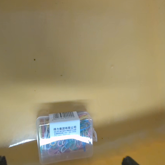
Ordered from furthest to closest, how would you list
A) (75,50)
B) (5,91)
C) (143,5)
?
(143,5) > (75,50) > (5,91)

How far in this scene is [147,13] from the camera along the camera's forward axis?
0.201 metres

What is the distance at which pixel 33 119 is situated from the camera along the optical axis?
159mm

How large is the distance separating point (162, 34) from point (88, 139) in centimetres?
17.6

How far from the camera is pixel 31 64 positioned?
0.506 ft

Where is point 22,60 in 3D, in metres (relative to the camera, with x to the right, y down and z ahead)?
(-0.074, -0.025, 0.151)

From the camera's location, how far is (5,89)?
0.481ft

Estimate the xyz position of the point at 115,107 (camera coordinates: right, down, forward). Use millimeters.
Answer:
(46, 35, 195)

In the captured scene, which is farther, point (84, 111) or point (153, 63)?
point (153, 63)

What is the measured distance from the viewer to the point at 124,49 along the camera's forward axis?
19.3 centimetres

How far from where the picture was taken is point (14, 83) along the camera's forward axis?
5.88 inches

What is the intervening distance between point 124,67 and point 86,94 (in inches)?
2.60

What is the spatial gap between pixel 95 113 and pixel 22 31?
139mm

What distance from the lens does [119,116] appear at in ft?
0.650

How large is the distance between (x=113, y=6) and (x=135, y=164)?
174mm

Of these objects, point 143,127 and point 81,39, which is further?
point 143,127

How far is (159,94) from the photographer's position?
0.715 ft

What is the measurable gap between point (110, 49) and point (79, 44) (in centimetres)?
4.4

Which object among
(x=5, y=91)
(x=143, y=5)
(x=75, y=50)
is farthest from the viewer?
(x=143, y=5)

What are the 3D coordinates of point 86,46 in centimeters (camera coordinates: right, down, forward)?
(0.4, -4.4, 17.5)

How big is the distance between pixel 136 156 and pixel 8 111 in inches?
6.92

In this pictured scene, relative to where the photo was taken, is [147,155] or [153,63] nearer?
[147,155]

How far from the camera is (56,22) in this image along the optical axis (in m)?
0.161
